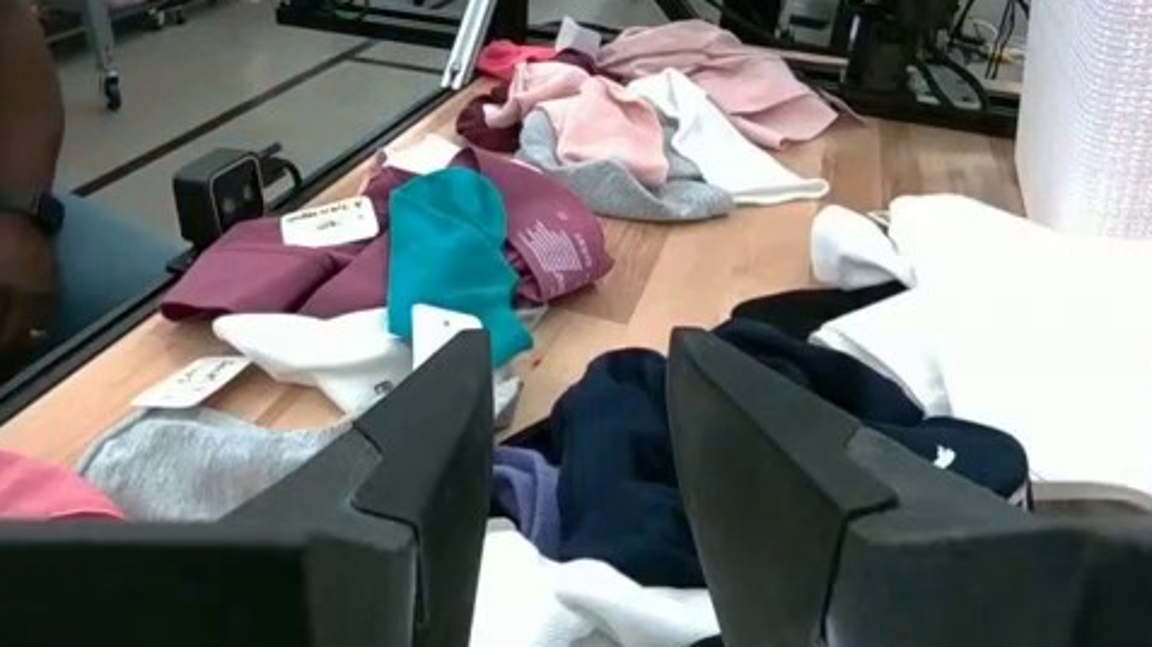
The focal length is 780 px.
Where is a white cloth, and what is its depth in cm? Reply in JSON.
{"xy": [740, 167], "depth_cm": 57.1}
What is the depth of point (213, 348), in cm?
38.3
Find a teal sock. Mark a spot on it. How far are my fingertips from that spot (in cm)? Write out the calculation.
Where the fingertips would meet: pixel (576, 365), depth ≈ 10.9 cm
Teal sock: pixel (450, 271), depth ≈ 38.3 cm
Forward = object depth − fingertip depth = 38.3 − 10.9 = 27.4 cm
Right of the fingertips ≈ -3.5 cm
Down from the fingertips ≈ 0.1 cm
Total distance = √(forward² + right² + down²) = √(27.4² + (-3.5)² + 0.1²) = 27.6 cm
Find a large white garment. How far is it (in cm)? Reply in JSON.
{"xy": [1030, 336], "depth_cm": 31.7}
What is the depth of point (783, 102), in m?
0.657
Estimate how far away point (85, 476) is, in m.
0.294
